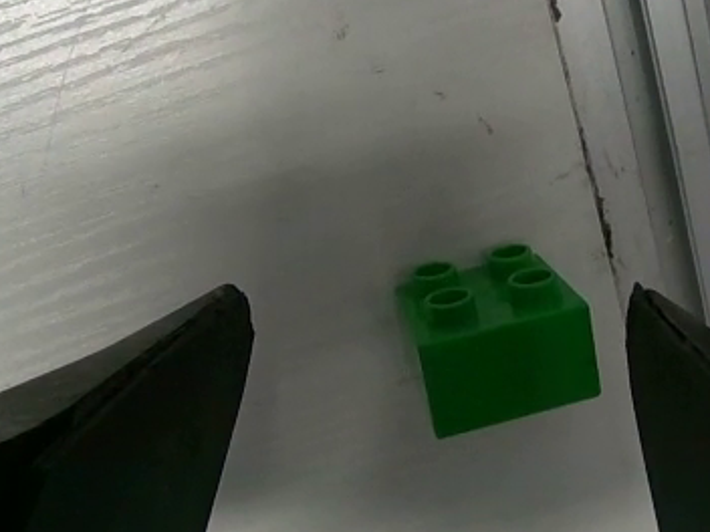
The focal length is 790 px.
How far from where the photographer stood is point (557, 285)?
0.479 ft

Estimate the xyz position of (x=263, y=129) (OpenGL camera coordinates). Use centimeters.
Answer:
(-1.7, 2.7, -15.7)

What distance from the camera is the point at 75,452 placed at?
92 mm

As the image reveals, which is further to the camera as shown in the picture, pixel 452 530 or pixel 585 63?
pixel 452 530

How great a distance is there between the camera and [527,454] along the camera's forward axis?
18.5cm

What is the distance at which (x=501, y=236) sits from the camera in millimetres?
167

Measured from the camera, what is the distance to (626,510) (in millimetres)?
193

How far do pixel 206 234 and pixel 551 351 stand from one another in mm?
71

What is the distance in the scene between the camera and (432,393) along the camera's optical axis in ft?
0.469

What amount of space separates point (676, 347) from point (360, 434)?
8.6 cm

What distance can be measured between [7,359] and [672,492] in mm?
127

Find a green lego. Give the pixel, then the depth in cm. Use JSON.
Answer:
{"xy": [501, 351], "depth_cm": 14.1}

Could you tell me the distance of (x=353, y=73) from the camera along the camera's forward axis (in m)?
0.155

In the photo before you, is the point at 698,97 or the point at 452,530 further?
the point at 452,530

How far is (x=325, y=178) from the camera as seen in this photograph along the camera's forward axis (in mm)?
161

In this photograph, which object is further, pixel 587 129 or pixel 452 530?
pixel 452 530

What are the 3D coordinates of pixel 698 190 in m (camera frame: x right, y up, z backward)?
(0.081, 0.018, -0.176)
